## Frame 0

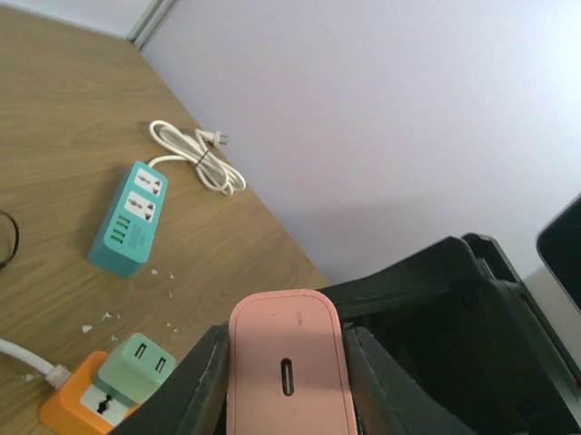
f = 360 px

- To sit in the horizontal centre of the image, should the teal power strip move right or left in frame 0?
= right
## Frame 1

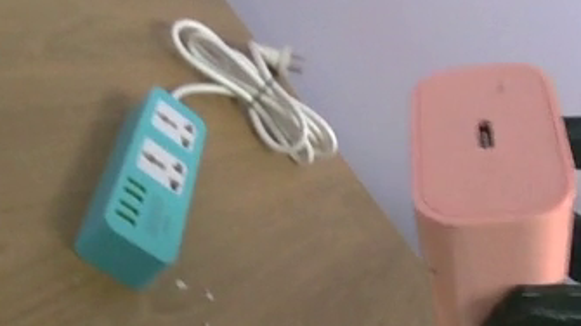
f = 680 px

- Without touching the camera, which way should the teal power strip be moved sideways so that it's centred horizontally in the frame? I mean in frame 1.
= right
